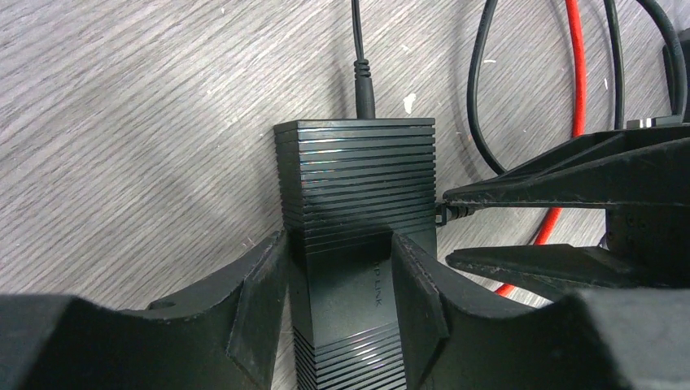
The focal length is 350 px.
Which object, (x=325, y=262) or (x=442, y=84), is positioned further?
(x=442, y=84)

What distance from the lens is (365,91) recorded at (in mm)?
150

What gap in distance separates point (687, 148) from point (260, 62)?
5.83 inches

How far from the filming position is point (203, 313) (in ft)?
0.200

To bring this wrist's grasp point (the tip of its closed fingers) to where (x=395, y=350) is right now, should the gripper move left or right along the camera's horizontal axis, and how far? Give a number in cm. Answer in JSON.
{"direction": "right", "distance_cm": 2.5}

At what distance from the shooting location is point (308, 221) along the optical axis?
0.436 feet

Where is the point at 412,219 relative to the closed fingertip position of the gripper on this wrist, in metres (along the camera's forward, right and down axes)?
(0.005, 0.032, -0.008)

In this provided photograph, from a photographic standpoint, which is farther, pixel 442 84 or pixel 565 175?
pixel 442 84

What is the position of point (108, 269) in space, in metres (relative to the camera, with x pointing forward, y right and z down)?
(0.126, -0.086, 0.026)

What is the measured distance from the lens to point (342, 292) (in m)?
0.141

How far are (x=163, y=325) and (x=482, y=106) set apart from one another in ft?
0.664

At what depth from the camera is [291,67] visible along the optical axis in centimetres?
15.1

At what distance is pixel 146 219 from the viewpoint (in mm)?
131

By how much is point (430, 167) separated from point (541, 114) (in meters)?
0.123

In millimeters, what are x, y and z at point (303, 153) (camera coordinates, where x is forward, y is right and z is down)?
(129, -15, -16)

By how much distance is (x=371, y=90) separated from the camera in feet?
0.496

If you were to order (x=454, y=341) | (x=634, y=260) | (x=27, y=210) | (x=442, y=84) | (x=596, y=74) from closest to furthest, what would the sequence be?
1. (x=454, y=341)
2. (x=27, y=210)
3. (x=634, y=260)
4. (x=442, y=84)
5. (x=596, y=74)

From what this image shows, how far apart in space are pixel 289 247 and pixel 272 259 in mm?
31

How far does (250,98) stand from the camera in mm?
145

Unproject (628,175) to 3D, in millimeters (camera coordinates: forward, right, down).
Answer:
(115, 94, -7)

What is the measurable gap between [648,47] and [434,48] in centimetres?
22.9

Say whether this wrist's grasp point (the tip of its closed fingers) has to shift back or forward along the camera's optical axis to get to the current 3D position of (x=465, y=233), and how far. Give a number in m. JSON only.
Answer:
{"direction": "forward", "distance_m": 0.057}

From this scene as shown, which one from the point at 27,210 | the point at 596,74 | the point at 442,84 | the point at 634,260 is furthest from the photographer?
the point at 596,74

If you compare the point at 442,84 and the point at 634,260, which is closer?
the point at 634,260

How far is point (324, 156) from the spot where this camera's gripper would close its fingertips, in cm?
3.7

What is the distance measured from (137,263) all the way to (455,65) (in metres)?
0.181

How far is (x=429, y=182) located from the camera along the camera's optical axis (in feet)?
0.516
